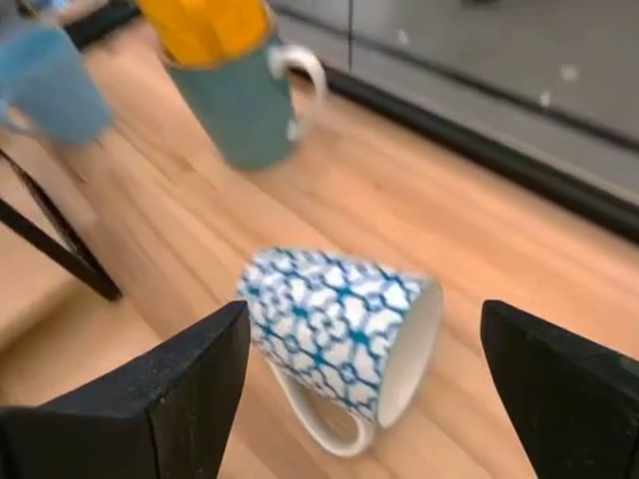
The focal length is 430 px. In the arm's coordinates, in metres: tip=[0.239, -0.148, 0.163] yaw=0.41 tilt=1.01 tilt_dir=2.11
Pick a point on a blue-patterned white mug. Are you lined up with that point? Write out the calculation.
Blue-patterned white mug: pixel (346, 313)
Spot straight below the gripper: (408, 453)
Gap right in the picture ≈ -0.020 m
Gap up in the picture ≈ 0.045 m
Picture right, in the arm's axes = (cos(yaw), sin(yaw)) = (cos(0.41), sin(0.41)) = (0.917, 0.399)
Picture up, in the arm's axes = (-sin(yaw), cos(yaw)) = (-0.399, 0.917)
Move = gap right × picture right + gap up × picture up = -0.020 × (0.917, 0.399) + 0.045 × (-0.399, 0.917) = (-0.036, 0.033) m
Target = tip + move = (0.239, -0.148) + (-0.036, 0.033) = (0.203, -0.115) m
Distance to move = √((-0.036)² + 0.033²) = 0.049 m
Lined up (within 0.02 m)? 0.049 ≥ 0.02, so no
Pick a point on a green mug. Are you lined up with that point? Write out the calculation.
Green mug: pixel (236, 93)
Spot straight below the gripper: (408, 453)
Gap right in the picture ≈ -0.102 m
Gap up in the picture ≈ 0.239 m
Picture right, in the arm's axes = (cos(yaw), sin(yaw)) = (cos(0.41), sin(0.41)) = (0.917, 0.399)
Picture up, in the arm's axes = (-sin(yaw), cos(yaw)) = (-0.399, 0.917)
Move = gap right × picture right + gap up × picture up = -0.102 × (0.917, 0.399) + 0.239 × (-0.399, 0.917) = (-0.189, 0.178) m
Target = tip + move = (0.239, -0.148) + (-0.189, 0.178) = (0.050, 0.030) m
Distance to move = √((-0.189)² + 0.178²) = 0.260 m
Lined up (within 0.02 m)? 0.260 ≥ 0.02, so no
